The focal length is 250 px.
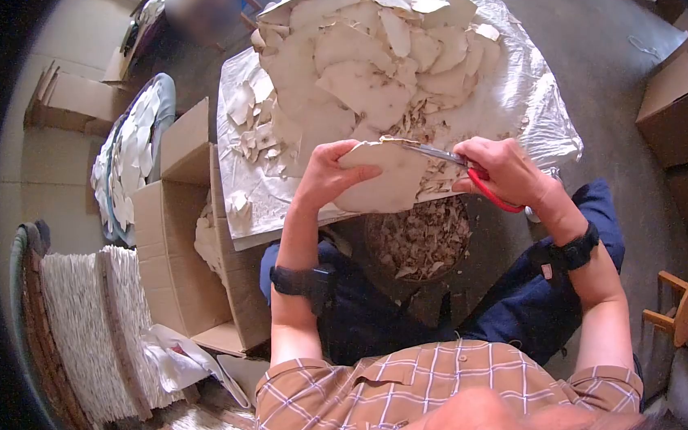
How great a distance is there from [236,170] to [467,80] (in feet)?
1.867

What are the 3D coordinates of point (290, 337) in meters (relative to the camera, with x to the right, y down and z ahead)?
(-0.079, 0.172, 0.321)

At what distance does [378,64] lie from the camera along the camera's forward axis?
0.357 meters

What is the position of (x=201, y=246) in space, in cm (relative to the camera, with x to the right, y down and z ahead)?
(-58.1, 12.3, 89.2)

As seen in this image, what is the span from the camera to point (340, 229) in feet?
2.495

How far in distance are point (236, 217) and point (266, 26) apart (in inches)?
17.37

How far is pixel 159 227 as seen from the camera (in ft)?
2.546

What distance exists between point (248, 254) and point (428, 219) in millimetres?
496

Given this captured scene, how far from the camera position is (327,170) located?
296mm

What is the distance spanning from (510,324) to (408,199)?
0.288 metres

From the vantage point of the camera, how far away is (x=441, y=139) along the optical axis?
421mm

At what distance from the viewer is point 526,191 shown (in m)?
0.228

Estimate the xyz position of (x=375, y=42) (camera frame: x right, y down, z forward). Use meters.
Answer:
(0.043, -0.280, 0.333)

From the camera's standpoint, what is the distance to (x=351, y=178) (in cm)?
30.1

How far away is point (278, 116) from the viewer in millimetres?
519

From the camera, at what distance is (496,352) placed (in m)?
0.225
